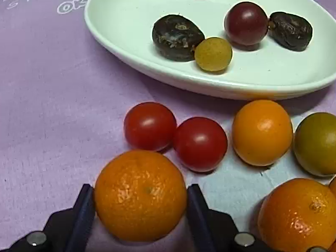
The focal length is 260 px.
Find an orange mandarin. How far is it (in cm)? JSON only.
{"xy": [140, 194], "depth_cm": 10.3}
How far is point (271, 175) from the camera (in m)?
0.137
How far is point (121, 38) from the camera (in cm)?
21.2
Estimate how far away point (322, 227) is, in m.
0.085
